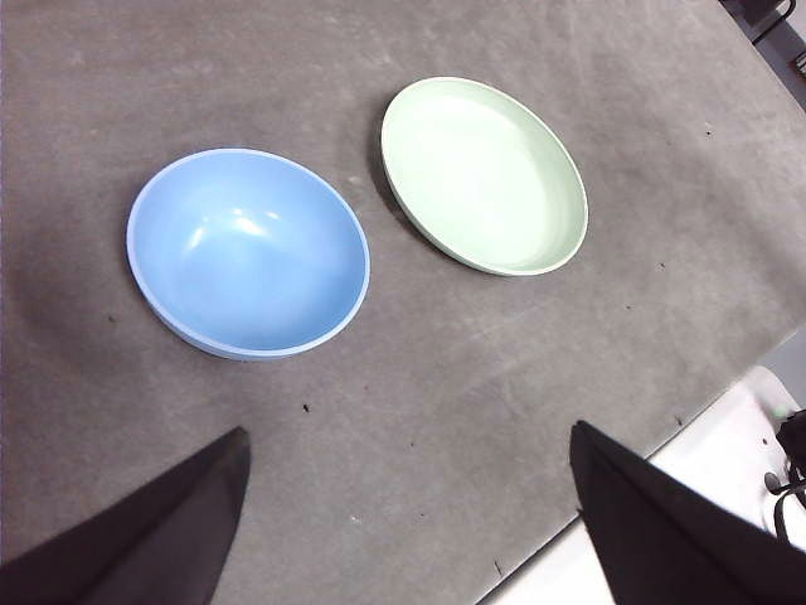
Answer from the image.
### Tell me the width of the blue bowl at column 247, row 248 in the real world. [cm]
Roughly 13.6 cm.

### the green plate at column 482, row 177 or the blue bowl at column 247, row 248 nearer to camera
The blue bowl.

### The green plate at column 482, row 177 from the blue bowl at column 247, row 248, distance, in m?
Roughly 0.231 m.

